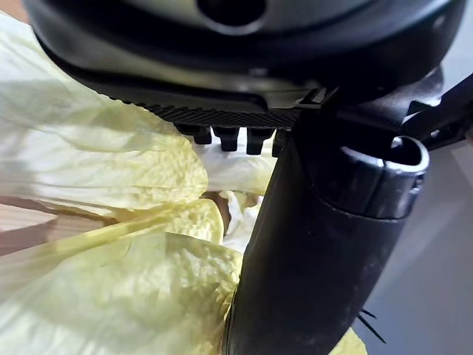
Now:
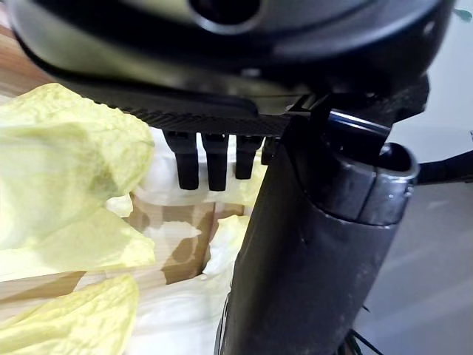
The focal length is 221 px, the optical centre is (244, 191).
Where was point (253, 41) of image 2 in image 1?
on the gripper
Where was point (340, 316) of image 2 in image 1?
on the gripper
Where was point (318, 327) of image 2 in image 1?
on the gripper
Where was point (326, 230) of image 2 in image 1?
on the gripper
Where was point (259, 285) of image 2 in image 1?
on the gripper
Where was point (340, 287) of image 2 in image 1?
on the gripper
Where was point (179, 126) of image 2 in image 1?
on the gripper
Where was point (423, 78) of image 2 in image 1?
on the gripper
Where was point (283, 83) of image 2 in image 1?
on the gripper
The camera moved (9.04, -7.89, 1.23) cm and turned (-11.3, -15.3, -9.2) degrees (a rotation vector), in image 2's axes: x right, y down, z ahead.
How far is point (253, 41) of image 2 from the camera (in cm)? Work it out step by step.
Same point in image 1: it moves with the camera, so can't triangulate
Estimated depth ≈ 3.7 cm
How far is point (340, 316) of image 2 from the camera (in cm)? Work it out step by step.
Same point in image 1: it moves with the camera, so can't triangulate
Estimated depth ≈ 5.6 cm
